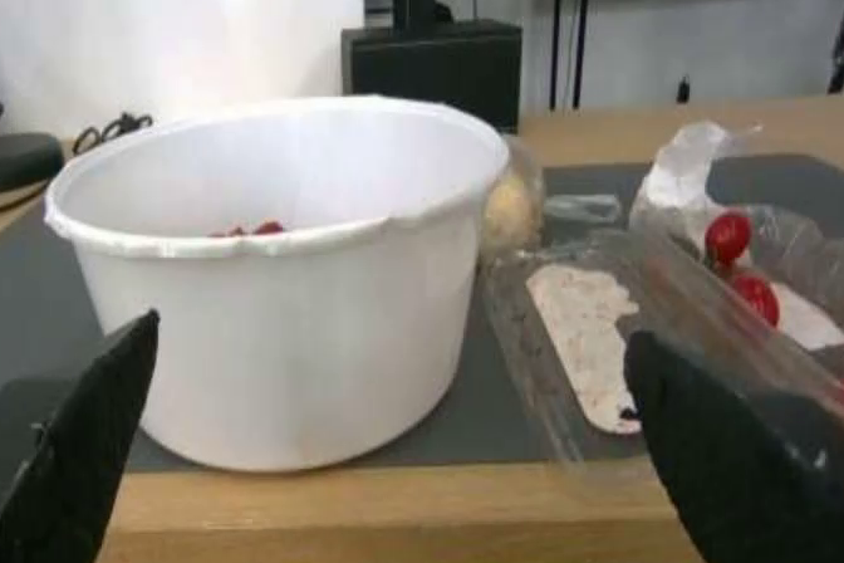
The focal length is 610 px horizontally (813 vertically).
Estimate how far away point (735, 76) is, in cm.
275.4
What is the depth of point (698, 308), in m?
0.333
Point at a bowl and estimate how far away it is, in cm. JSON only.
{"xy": [280, 274], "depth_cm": 23.3}
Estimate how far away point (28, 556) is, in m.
0.080
